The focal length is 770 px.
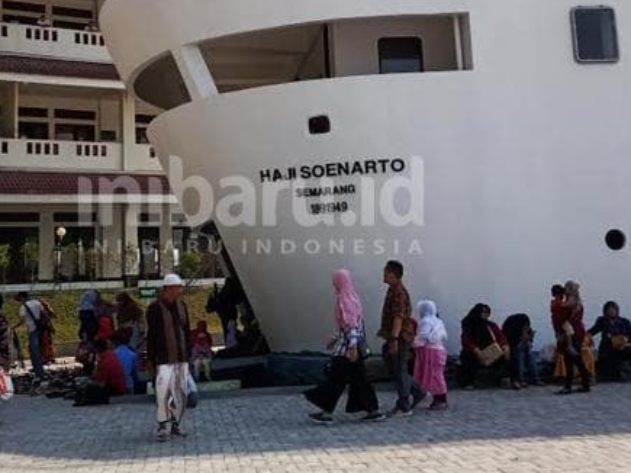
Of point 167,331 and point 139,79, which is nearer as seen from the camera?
point 167,331

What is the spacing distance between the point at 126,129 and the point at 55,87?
111 inches

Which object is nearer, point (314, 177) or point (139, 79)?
point (314, 177)

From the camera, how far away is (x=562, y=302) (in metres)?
9.89

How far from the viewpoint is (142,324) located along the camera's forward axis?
13.3 m

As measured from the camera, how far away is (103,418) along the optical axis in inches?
366

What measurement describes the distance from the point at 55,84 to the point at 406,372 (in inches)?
788

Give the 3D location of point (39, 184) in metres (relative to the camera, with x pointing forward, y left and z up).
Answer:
(24.34, 8.91, 1.66)

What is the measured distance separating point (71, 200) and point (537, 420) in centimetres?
1990

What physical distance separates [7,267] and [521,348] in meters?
18.6

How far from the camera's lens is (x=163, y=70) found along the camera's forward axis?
14.0m

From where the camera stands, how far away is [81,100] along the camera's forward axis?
92.5 ft

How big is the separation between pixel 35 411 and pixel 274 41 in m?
7.58

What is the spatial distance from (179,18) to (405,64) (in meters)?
3.50

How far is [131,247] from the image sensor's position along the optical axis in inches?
1036

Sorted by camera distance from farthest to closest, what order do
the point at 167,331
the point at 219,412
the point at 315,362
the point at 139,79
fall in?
the point at 139,79, the point at 315,362, the point at 219,412, the point at 167,331

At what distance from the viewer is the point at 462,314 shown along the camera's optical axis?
10.7 meters

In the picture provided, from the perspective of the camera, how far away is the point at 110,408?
33.1 ft

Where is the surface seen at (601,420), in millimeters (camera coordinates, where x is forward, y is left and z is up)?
(8245, -2892, -1861)

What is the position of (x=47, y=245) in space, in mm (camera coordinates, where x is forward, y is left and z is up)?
(26651, 9464, -339)

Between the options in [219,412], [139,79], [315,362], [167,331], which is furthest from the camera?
[139,79]

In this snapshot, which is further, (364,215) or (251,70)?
(251,70)

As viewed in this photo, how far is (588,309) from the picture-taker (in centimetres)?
1115
